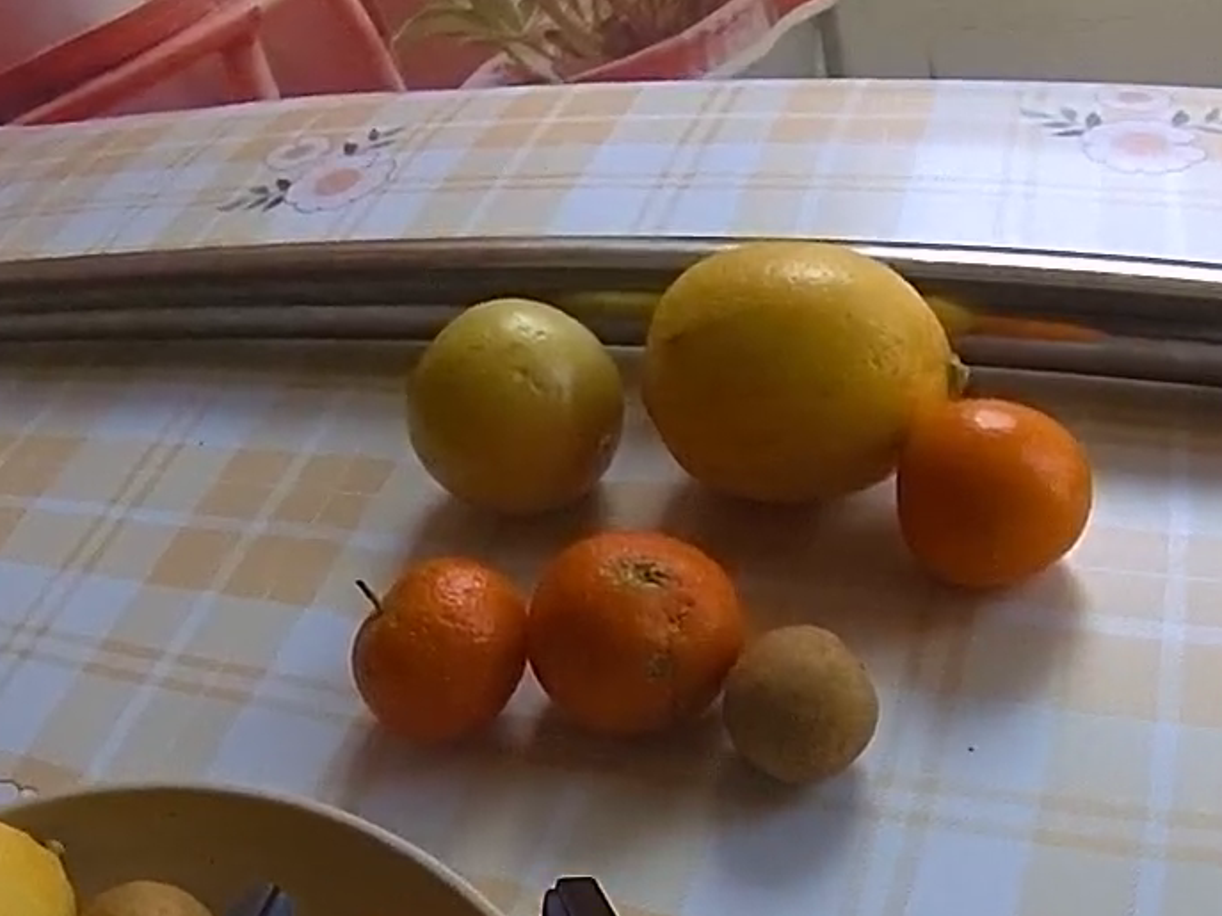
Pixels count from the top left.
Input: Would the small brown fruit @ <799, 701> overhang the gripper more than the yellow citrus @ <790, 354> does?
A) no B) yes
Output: A)
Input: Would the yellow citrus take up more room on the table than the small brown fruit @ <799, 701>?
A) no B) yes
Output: B)
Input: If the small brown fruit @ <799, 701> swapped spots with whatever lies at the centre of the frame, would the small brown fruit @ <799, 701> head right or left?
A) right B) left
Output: B)
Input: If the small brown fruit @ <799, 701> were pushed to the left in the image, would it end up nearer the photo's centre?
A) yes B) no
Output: A)
